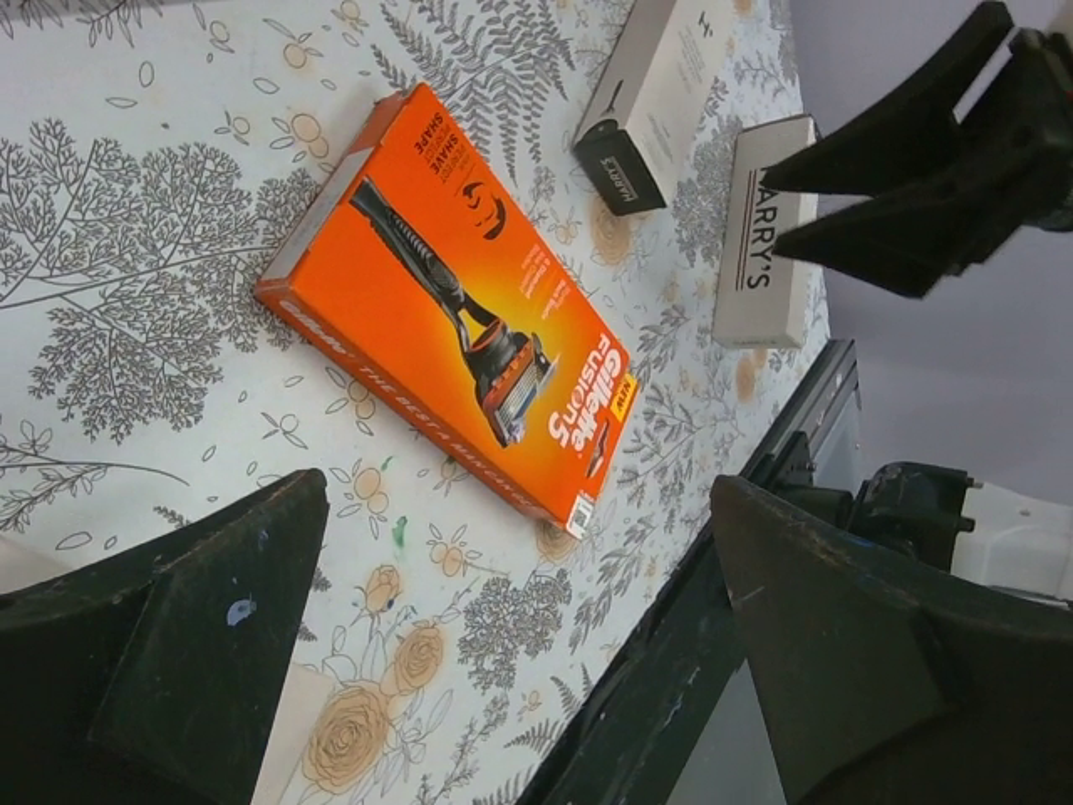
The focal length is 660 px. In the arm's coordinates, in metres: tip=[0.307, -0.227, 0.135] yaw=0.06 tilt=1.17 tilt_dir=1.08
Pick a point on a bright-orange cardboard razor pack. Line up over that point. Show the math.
Bright-orange cardboard razor pack: at (411, 272)
Where the gripper would land: (258, 465)
Error right in the picture ≈ 0.044 m
Error up in the picture ≈ 0.069 m
Picture right, in the arm's axes = (cos(yaw), sin(yaw)) = (cos(0.06), sin(0.06)) = (0.998, 0.060)
Picture up, in the arm's axes = (-sin(yaw), cos(yaw)) = (-0.060, 0.998)
Move = error right · picture right + error up · picture up = 0.044 · (0.998, 0.060) + 0.069 · (-0.060, 0.998) = (0.040, 0.072) m
New position = tip + move = (0.307, -0.227) + (0.040, 0.072) = (0.347, -0.155) m
Length of the move = √(0.040² + 0.072²) = 0.082 m
Lined up already (within 0.02 m)? 0.082 ≥ 0.02, so no
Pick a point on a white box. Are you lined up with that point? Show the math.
White box: at (761, 301)
Where the gripper would land: (258, 465)
Error right in the picture ≈ 0.351 m
Error up in the picture ≈ 0.102 m
Picture right, in the arm's axes = (cos(yaw), sin(yaw)) = (cos(0.06), sin(0.06)) = (0.998, 0.060)
Picture up, in the arm's axes = (-sin(yaw), cos(yaw)) = (-0.060, 0.998)
Move = error right · picture right + error up · picture up = 0.351 · (0.998, 0.060) + 0.102 · (-0.060, 0.998) = (0.344, 0.123) m
New position = tip + move = (0.307, -0.227) + (0.344, 0.123) = (0.651, -0.104) m
Length of the move = √(0.344² + 0.123²) = 0.365 m
Lined up (within 0.02 m)? 0.365 ≥ 0.02, so no
